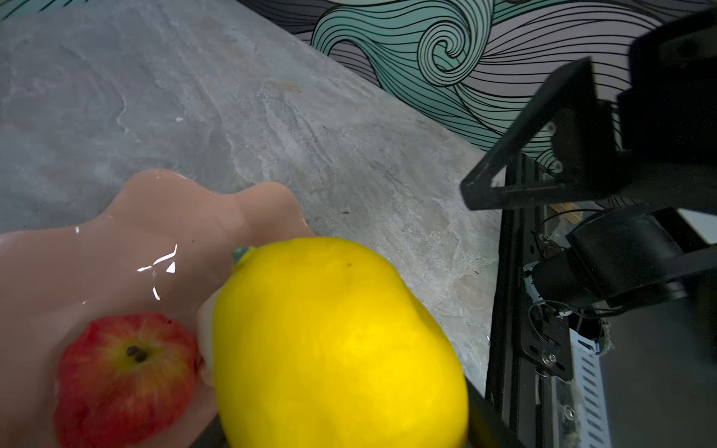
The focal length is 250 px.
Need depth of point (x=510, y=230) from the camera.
40.1 cm
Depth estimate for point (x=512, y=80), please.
46.9 cm
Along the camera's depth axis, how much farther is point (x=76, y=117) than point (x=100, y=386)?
15.4 cm
